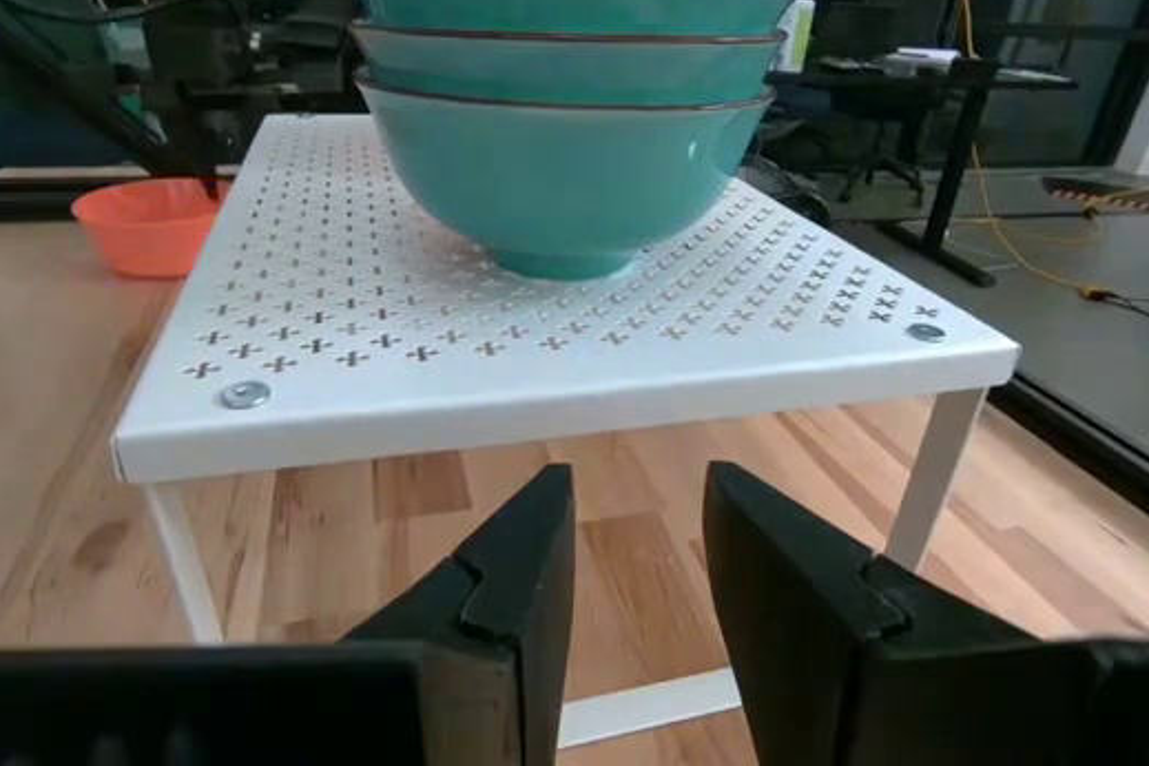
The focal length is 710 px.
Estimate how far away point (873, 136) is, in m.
3.510
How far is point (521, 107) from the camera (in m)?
0.159
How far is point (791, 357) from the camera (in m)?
0.181
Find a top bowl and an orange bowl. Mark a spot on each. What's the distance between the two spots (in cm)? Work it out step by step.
Top bowl: at (523, 1), depth ≈ 15.3 cm
Orange bowl: at (138, 249), depth ≈ 51.5 cm
Offset across the image ≈ 31.1 cm
Depth offset = 51.5 - 15.3 = 36.2 cm
Distance = sqrt(offset across the image^2 + depth offset^2) = sqrt(31.1^2 + 36.2^2) = 47.7 cm
